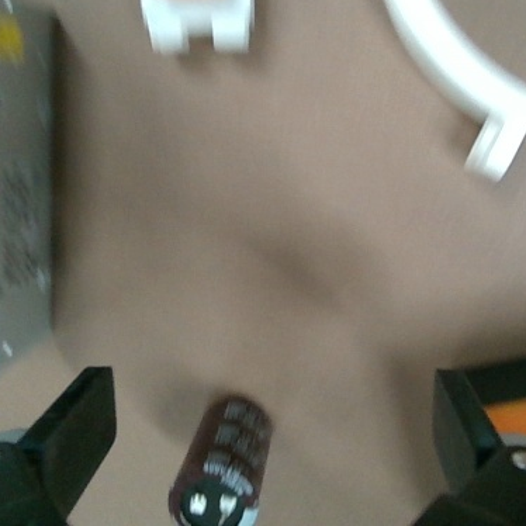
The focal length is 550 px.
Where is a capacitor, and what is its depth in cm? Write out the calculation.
Position in the image: (225, 467)
Edge pixels: (186, 456), (265, 470)
Span in pixels = sqrt((265 - 186)^2 + (470 - 456)^2) = 80 px
Actual span: about 2.8 cm
Distance = focal length * actual span / span in pixels = 550 * 2.8 / 80 = 19.2 cm
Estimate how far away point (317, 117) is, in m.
0.20
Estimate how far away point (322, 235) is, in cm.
20.7
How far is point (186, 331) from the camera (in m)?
0.21
